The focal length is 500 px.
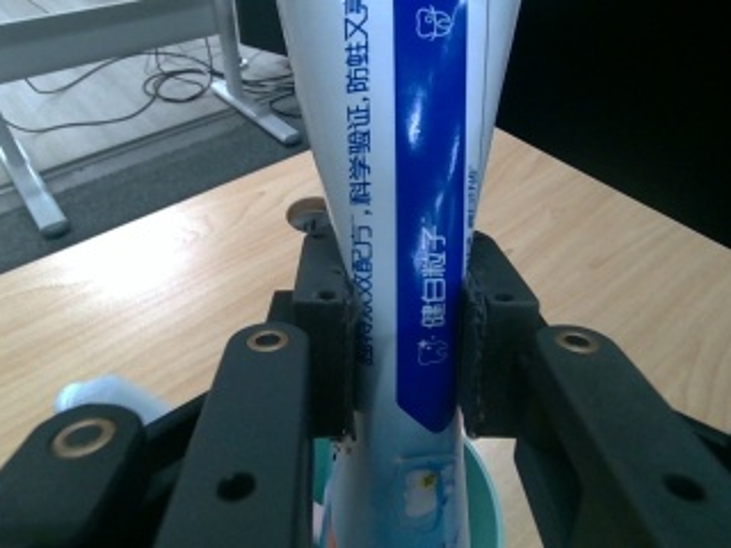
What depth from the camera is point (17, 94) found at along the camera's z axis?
65.05 inches

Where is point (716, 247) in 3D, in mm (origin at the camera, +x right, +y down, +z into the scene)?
(298, -22, 419)

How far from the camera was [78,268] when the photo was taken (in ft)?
1.187

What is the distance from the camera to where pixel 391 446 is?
3.52 inches

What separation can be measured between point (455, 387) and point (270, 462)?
0.045 metres

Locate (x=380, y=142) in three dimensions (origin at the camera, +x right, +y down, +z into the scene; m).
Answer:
(0.002, -0.021, 0.080)

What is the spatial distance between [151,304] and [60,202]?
119.4 cm

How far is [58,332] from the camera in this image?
0.321 metres

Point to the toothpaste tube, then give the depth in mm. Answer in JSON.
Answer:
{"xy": [416, 229], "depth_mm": 83}

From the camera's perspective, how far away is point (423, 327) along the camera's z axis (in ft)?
0.283

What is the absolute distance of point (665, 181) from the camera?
2.192 ft

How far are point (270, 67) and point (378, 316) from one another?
2.044 meters

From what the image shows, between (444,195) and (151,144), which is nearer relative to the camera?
(444,195)

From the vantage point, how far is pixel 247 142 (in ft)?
5.094

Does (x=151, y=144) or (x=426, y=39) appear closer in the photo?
(x=426, y=39)

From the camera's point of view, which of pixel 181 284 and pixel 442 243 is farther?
pixel 181 284

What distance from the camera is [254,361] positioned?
7.0cm

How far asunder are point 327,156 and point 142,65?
6.946 ft
